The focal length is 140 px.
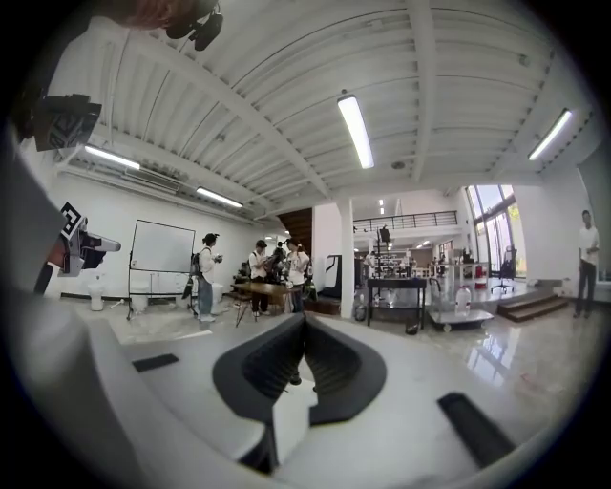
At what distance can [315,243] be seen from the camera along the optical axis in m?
3.632

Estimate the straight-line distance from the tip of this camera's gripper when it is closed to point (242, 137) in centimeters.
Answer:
251.9

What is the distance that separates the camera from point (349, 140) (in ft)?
6.065

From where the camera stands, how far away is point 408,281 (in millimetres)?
2068

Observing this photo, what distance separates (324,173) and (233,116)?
73.74 inches

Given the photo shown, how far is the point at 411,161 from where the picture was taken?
6.754 ft

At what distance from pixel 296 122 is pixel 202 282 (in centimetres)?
287.9

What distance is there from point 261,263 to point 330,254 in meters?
2.173

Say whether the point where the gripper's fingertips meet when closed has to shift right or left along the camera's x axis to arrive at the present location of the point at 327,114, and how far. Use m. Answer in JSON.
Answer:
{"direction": "right", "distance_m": 0.285}

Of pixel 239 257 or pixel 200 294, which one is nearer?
pixel 200 294

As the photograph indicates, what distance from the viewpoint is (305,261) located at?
242.9cm

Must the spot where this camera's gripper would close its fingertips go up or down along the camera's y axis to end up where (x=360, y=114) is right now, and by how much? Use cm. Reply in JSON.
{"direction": "up", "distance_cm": 136.8}

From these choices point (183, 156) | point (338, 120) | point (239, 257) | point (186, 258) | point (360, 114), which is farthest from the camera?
point (239, 257)

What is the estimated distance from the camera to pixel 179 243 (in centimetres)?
235.8

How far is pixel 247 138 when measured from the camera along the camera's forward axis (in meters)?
1.811

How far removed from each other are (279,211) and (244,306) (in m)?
2.781

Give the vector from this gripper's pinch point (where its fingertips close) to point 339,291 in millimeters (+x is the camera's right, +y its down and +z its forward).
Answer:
(820, 1119, 3210)

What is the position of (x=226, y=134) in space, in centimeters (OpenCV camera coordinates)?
(-116.2, -160.8, 165.7)

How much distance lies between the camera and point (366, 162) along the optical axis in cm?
185.9

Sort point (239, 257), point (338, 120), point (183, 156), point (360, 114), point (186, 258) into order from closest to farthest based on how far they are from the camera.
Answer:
point (360, 114) → point (338, 120) → point (183, 156) → point (186, 258) → point (239, 257)

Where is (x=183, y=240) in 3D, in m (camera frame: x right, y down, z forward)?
(-2.501, -0.063, 2.430)

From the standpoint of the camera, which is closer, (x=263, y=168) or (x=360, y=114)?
(x=360, y=114)

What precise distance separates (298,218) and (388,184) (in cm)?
281.4

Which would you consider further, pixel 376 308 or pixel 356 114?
pixel 376 308

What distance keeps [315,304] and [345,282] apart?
2.928ft

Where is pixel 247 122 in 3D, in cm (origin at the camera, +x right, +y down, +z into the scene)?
(-68.7, -143.0, 133.9)

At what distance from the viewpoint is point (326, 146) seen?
201.6cm
